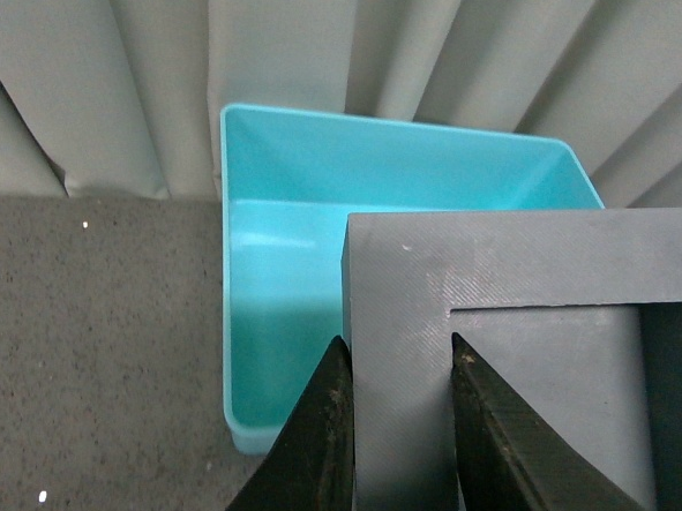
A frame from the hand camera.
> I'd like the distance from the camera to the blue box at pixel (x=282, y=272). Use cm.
39.2 cm
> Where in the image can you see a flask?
no flask visible
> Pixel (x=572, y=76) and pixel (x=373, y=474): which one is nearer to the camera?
pixel (x=373, y=474)
